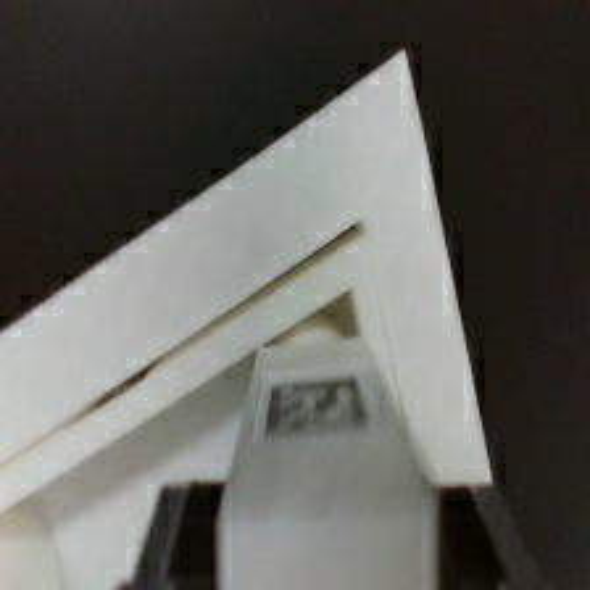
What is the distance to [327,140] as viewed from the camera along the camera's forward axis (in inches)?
4.41

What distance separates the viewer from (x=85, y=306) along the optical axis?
115mm

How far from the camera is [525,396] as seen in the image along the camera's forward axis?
14.6 cm

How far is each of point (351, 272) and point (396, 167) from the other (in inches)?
0.78

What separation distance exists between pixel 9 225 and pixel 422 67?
5.65 inches

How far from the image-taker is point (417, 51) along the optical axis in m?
0.138

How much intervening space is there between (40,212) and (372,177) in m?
0.112

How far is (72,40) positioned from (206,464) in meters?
0.092

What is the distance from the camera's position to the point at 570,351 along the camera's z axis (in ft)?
0.477

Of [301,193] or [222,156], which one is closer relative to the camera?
[301,193]

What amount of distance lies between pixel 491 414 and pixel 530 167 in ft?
0.162

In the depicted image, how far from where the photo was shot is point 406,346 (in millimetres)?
116

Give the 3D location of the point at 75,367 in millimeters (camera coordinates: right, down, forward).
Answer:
(-63, 12, 117)

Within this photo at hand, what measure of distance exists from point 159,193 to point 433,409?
0.096 metres

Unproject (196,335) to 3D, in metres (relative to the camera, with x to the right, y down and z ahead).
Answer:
(-0.029, 0.007, 0.116)

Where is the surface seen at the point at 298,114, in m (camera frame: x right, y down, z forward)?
(0.000, -0.033, 0.140)

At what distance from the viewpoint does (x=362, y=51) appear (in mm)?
138

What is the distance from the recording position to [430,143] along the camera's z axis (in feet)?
0.460

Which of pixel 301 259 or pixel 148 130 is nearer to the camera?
pixel 301 259

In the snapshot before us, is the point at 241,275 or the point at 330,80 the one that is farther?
the point at 330,80

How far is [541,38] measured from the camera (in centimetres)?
13.8
